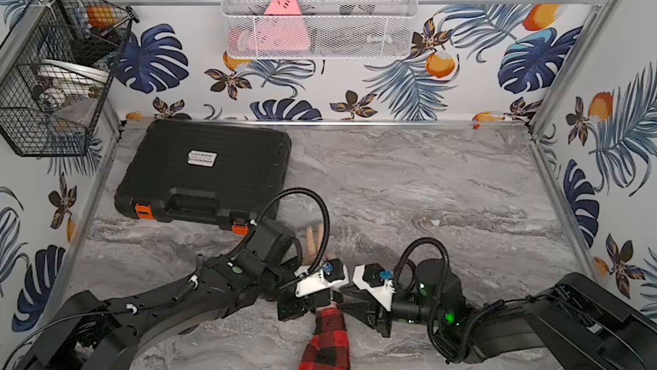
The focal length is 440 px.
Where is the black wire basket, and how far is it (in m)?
(46, 89), 0.845 m
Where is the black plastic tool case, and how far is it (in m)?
(219, 171), 1.067 m
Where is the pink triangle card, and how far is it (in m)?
(282, 28), 0.928 m
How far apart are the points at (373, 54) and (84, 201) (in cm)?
79.7
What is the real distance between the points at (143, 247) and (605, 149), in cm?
106.5
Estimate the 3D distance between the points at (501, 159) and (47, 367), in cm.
108.7
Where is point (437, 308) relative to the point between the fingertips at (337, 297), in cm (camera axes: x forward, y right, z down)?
-13.5, 15.0, -2.1
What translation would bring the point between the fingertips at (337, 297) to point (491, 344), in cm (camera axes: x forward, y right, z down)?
-21.2, 20.3, 0.8
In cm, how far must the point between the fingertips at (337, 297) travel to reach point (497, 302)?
30.6
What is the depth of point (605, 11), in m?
0.964
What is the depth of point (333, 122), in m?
1.289
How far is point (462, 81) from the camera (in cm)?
117.1
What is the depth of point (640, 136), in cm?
89.0
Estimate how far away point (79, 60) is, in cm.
92.7
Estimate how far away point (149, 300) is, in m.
0.516
